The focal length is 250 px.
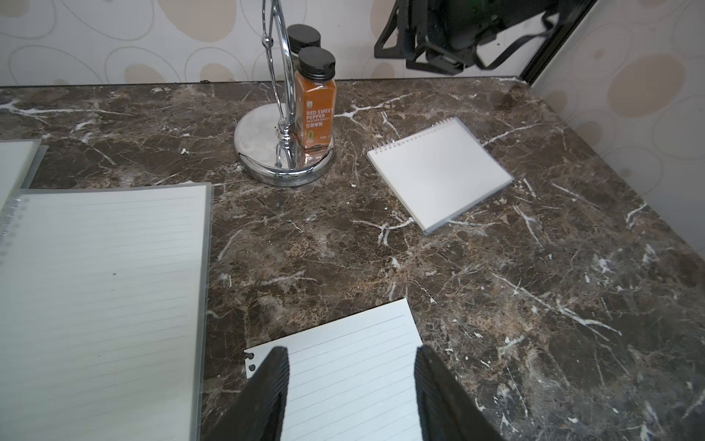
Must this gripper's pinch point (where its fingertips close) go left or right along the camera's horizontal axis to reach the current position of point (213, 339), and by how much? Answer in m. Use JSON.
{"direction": "left", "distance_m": 0.131}

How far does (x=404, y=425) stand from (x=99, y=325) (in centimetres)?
28.9

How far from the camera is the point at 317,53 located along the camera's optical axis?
10.90 inches

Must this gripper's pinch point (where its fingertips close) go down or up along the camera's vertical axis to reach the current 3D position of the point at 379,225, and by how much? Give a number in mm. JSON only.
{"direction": "up", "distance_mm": 44}

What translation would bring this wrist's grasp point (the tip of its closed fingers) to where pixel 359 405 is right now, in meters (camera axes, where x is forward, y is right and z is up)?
(0.134, 0.009, -0.111)

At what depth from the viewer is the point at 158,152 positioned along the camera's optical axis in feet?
1.089

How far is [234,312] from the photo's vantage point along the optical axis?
0.822ft

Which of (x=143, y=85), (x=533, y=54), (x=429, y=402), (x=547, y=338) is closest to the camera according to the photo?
(x=429, y=402)

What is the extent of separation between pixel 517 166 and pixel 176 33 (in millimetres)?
608

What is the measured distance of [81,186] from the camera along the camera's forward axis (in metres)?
0.290

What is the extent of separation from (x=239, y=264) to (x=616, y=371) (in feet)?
1.479

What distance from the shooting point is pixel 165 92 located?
1.281 ft

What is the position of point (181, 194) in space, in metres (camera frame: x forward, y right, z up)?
(0.299, -0.203, 0.029)

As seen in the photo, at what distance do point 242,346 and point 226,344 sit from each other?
15 millimetres

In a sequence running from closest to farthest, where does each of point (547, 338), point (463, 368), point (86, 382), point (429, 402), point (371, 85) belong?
1. point (429, 402)
2. point (86, 382)
3. point (463, 368)
4. point (547, 338)
5. point (371, 85)

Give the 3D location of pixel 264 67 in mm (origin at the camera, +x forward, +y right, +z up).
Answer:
(464, -161, 270)

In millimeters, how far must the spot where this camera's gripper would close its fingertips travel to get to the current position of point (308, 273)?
194

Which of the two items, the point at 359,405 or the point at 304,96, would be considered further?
the point at 304,96

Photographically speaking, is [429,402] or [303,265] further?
[303,265]

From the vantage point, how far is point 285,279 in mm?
276

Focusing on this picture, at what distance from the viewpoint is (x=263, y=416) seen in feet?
0.230

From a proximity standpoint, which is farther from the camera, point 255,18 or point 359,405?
point 255,18

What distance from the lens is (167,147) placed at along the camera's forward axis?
33.8 centimetres

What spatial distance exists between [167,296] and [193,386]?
8.3cm

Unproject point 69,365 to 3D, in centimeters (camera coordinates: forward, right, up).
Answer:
(20.3, -23.1, -11.2)

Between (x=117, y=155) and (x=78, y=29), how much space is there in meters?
0.195

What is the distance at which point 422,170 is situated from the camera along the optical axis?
1.289 feet
